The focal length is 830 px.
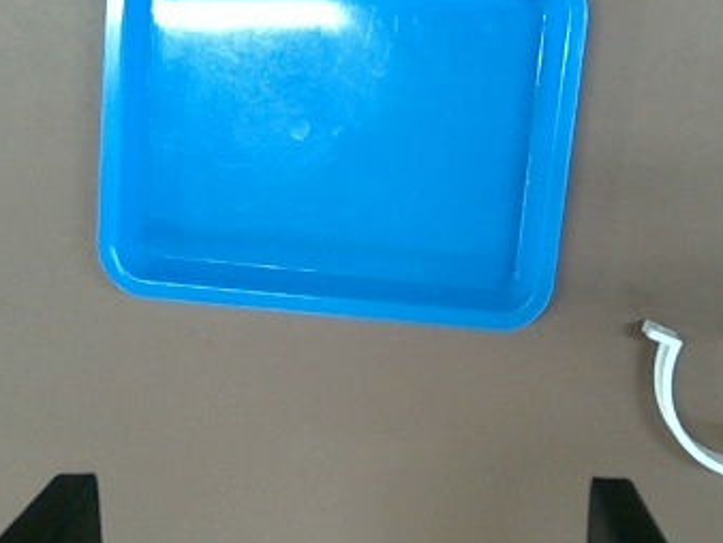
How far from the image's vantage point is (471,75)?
0.59 m

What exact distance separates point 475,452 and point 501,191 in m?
0.21

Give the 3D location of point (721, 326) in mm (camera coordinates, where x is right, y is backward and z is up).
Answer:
(278, -630, -42)

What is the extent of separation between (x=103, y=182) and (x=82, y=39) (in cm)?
10.7

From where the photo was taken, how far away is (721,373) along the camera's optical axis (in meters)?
0.64

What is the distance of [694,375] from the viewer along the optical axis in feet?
2.10

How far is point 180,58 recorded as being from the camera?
1.970 feet

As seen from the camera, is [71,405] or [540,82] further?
[71,405]

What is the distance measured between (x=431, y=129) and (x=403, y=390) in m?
0.20

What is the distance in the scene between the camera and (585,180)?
1.995 feet

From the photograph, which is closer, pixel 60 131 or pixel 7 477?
pixel 60 131

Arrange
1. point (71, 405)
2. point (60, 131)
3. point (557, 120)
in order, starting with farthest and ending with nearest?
point (71, 405) → point (60, 131) → point (557, 120)

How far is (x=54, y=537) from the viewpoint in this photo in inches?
5.38

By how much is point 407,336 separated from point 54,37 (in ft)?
1.13

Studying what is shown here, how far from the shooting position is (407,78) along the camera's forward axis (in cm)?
59.6

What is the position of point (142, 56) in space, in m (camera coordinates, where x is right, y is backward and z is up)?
(-0.158, -0.596, 0.156)

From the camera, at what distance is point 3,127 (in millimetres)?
620

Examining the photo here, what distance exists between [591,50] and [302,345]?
31.0 cm

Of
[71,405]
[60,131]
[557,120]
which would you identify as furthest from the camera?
[71,405]

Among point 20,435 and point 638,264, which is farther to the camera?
point 20,435

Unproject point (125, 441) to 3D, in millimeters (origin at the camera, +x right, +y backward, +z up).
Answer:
(-187, -676, -134)

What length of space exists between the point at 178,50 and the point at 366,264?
0.21m

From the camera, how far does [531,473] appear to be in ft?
2.19
